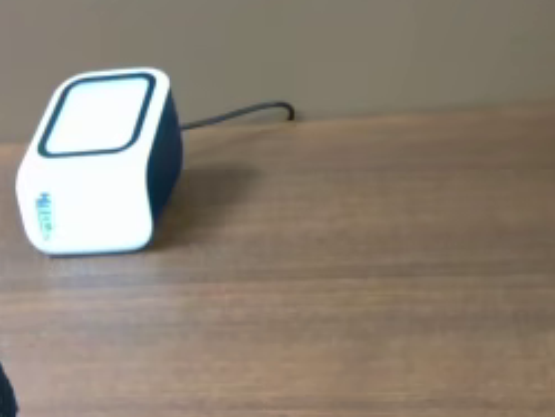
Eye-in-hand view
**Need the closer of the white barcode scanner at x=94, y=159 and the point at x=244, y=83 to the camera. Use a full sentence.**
Looking at the white barcode scanner at x=94, y=159 and the point at x=244, y=83, what sits nearer the lens is the white barcode scanner at x=94, y=159.

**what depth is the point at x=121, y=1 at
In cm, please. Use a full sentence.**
The z-distance from the camera to the point at x=121, y=1 is 61.2 cm.

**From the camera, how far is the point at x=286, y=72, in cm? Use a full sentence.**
The point at x=286, y=72 sits 62.2 cm from the camera.

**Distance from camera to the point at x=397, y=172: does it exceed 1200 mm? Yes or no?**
no

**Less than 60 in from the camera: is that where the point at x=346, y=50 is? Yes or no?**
yes

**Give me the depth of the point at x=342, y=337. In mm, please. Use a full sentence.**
The estimated depth of the point at x=342, y=337 from the camera is 390 mm.

